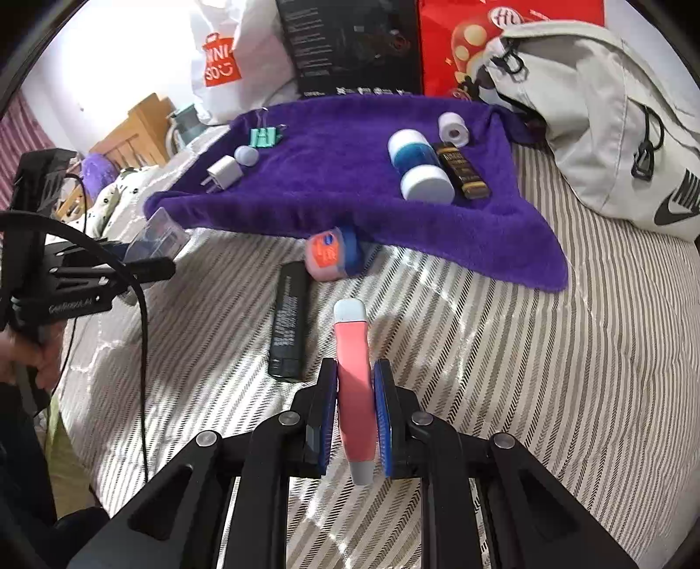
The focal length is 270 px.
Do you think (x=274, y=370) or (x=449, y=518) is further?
(x=274, y=370)

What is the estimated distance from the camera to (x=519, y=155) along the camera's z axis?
0.222m

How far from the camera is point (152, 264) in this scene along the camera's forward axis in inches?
6.27

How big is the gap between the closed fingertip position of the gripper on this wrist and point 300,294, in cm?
6.1

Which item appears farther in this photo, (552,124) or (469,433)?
(552,124)

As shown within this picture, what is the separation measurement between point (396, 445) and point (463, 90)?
0.366 meters

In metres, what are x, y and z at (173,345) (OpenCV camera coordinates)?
(-0.139, 0.037, 0.169)

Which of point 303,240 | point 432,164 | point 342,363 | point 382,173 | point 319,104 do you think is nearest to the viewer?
point 342,363

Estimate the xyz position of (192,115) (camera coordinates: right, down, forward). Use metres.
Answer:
(-0.366, -0.409, 0.417)

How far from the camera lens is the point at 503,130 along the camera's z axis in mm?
188

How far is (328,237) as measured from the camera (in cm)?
16.9

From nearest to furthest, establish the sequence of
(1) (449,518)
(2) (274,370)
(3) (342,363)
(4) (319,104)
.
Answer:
(1) (449,518) → (3) (342,363) → (2) (274,370) → (4) (319,104)

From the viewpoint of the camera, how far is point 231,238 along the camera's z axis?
21.6 cm

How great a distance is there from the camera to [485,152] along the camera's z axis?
0.704ft

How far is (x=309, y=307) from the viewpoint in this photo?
16.8 cm

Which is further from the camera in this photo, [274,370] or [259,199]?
[259,199]

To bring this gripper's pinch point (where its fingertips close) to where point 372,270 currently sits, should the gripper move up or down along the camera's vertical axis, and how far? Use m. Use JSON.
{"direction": "up", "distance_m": 0.054}

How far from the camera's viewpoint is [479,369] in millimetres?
132

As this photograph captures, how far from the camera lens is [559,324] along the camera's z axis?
133mm

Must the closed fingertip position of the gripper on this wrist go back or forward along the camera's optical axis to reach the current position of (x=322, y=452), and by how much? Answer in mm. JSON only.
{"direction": "back", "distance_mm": 64}

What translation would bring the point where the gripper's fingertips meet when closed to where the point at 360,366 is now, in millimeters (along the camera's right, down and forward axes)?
(1, -8, -18)

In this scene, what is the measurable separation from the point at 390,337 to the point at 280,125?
0.323m

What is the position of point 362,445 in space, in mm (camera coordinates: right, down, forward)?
(3, 59, 96)

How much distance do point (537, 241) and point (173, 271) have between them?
259 millimetres

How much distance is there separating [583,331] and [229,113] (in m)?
0.573

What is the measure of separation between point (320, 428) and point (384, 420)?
0.77 inches

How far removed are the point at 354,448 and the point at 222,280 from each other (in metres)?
0.160
